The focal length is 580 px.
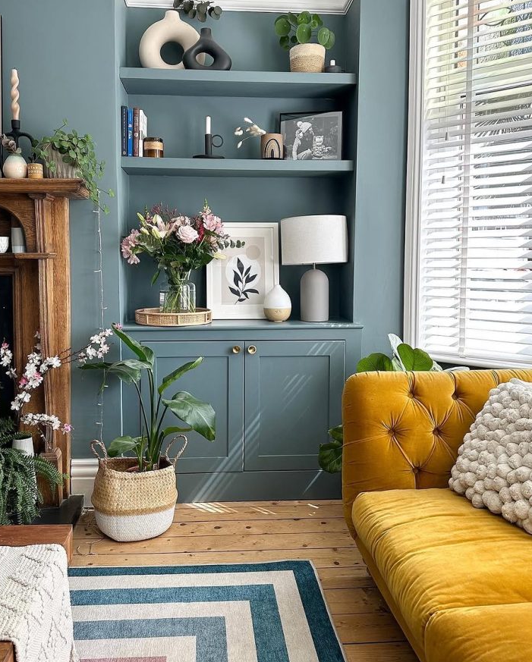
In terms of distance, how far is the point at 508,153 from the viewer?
272 cm

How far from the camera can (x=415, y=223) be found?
2920 mm

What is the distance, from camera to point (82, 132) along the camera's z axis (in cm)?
270

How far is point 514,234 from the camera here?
8.80 feet

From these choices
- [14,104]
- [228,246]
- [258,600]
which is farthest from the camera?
[228,246]

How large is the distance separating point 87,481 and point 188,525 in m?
0.55

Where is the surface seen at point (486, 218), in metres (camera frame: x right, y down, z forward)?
(1.05, -0.54, 2.78)

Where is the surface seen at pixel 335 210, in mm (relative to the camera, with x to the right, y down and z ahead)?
(389, -674, 3245)

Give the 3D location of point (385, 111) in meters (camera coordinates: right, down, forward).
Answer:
(0.60, -1.11, 2.91)

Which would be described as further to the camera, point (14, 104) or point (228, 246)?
point (228, 246)

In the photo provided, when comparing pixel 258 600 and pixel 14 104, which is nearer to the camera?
pixel 258 600

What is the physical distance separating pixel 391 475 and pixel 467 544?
1.45 ft

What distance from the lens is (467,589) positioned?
1.41 m

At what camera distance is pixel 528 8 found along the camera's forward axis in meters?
2.60

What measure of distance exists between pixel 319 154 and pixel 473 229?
87 cm

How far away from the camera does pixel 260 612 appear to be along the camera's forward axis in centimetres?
204

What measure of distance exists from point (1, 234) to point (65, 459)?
1103 mm

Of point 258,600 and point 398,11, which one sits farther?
point 398,11

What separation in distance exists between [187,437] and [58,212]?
1254mm

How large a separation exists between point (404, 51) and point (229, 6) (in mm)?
950

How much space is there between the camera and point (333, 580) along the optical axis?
227cm

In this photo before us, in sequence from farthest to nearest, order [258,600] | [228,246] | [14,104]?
[228,246]
[14,104]
[258,600]

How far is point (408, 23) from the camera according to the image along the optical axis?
288 centimetres
